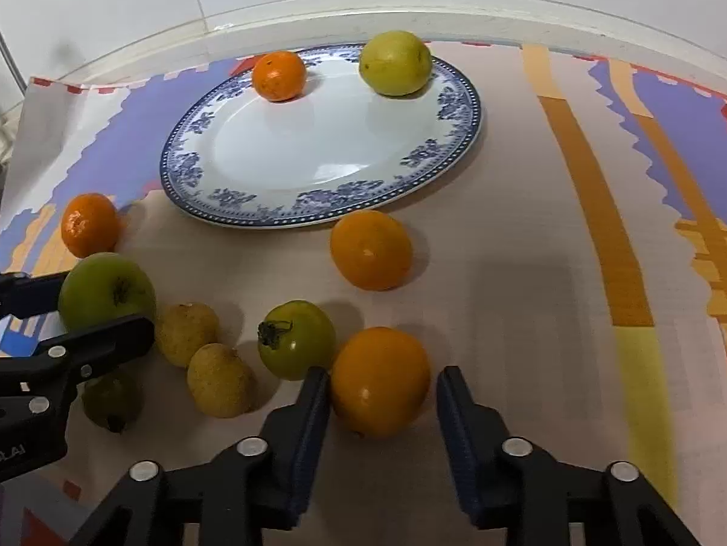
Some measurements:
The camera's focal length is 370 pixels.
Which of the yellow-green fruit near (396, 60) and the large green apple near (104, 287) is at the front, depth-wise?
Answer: large green apple
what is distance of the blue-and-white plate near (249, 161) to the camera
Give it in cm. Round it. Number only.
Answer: 21
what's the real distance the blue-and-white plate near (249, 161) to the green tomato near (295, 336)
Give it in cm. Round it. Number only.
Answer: 14
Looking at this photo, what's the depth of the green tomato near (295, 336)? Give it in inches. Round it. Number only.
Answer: 5
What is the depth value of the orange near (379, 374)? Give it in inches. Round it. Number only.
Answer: 4
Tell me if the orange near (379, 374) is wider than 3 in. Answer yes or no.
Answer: No
